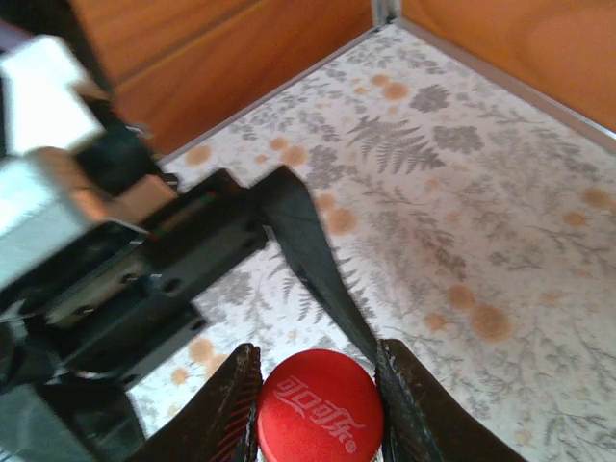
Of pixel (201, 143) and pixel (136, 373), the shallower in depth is pixel (136, 373).
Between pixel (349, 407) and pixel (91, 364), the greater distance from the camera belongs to pixel (91, 364).
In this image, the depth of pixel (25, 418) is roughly 119 mm.
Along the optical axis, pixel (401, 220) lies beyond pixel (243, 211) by 337 mm.
